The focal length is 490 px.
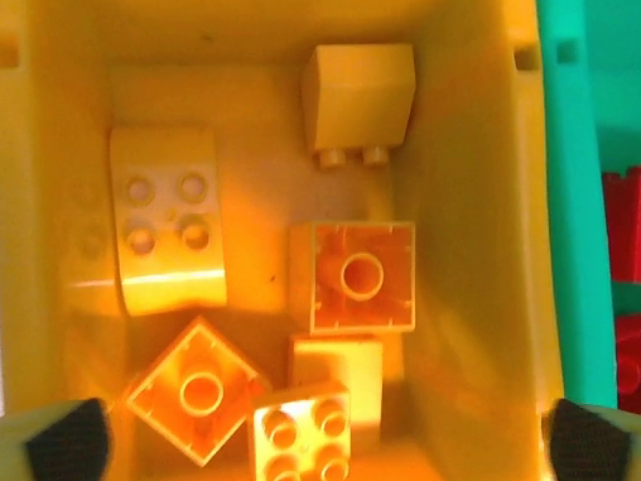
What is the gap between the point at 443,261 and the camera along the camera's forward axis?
151 millimetres

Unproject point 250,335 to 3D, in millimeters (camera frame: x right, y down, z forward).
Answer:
(-25, 34, 175)

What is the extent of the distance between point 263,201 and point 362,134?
4.2cm

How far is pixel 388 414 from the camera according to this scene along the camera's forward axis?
0.186 meters

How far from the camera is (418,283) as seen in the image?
16.8 centimetres

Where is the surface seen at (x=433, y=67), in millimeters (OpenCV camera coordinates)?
(34, -52, 149)

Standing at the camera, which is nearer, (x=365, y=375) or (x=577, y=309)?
(x=577, y=309)

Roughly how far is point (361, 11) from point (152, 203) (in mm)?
83

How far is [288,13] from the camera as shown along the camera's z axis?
0.137m

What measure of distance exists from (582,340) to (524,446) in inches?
1.16

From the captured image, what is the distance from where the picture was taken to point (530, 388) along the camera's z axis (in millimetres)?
116

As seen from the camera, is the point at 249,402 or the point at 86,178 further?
the point at 249,402

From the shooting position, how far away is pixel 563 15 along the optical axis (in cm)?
11.6

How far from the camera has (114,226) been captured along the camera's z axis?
0.151m

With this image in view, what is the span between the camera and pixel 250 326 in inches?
6.88

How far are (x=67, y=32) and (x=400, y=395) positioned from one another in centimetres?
15.8

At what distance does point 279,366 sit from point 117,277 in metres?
0.064

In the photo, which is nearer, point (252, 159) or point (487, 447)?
point (487, 447)

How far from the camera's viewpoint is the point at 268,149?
6.97 inches

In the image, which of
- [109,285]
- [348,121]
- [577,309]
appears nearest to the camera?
[577,309]

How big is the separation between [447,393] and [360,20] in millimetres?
117

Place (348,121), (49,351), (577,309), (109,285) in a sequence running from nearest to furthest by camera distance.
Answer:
(49,351)
(577,309)
(109,285)
(348,121)

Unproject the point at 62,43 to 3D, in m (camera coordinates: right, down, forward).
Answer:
(-0.059, -0.045, 0.111)
